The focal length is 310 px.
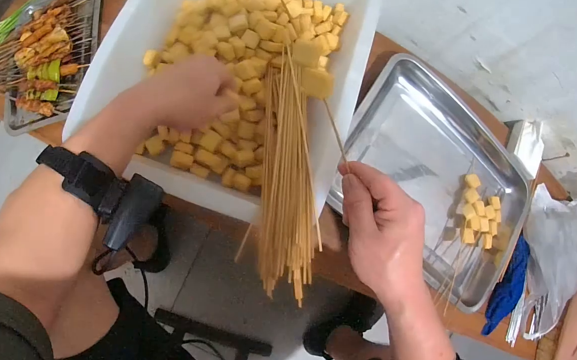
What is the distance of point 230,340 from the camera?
2.259 ft

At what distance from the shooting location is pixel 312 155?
1.156ft

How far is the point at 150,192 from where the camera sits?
0.255 metres

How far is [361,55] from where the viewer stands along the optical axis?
1.200 ft

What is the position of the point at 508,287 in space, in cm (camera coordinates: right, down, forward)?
(47.5, 20.6, 50.0)

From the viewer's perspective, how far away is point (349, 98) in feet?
1.185

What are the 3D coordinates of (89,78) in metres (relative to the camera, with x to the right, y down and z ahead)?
(-0.238, -0.134, 0.307)

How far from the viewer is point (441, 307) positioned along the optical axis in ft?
1.388

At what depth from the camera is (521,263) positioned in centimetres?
50.0

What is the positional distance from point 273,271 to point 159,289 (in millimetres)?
539

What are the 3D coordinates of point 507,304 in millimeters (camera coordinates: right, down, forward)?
(484, 246, 501)

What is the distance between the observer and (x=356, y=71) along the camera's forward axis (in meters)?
0.366

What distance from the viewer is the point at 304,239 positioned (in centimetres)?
31.7

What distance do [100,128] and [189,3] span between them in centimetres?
30.6
